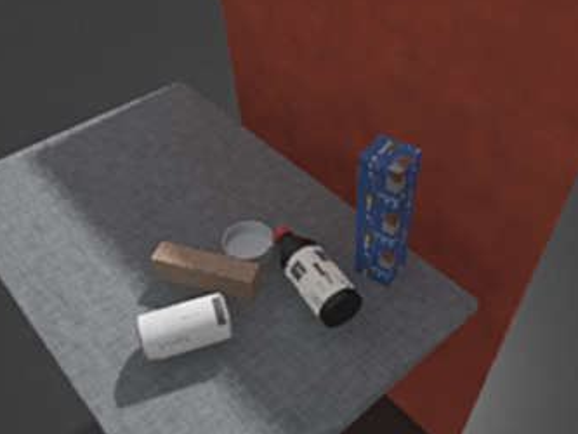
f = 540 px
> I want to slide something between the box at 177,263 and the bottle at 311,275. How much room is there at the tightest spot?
1.2 in
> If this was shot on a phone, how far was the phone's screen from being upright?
45 degrees
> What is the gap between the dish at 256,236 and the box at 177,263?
0.8 in
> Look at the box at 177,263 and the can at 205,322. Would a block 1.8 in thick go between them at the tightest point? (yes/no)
No
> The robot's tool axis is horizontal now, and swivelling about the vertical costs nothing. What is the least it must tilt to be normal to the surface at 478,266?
0 degrees
